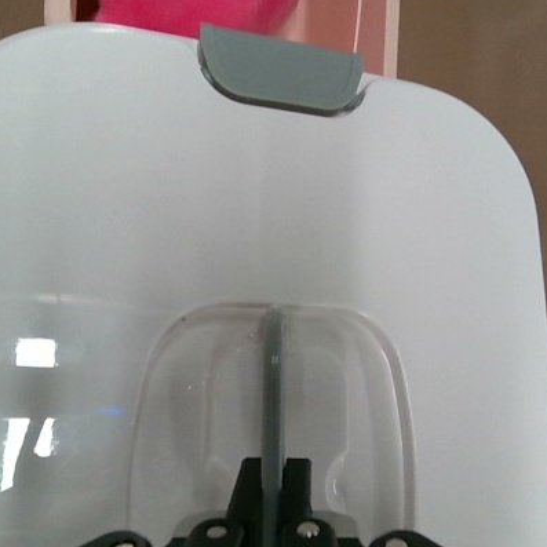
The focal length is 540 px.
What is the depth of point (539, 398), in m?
0.215
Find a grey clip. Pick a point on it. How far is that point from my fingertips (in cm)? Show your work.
Where the fingertips would meet: pixel (273, 490), depth ≈ 16.4 cm
Grey clip: pixel (258, 69), depth ≈ 20.9 cm
Forward = object depth - fingertip depth = 20.9 - 16.4 = 4.5 cm
Right of the fingertips ≈ -0.9 cm
Down from the fingertips ≈ -14.8 cm
Total distance = √(forward² + right² + down²) = √(4.5² + (-0.9)² + (-14.8)²) = 15.5 cm
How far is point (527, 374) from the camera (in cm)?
21.7
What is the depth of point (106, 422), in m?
0.182
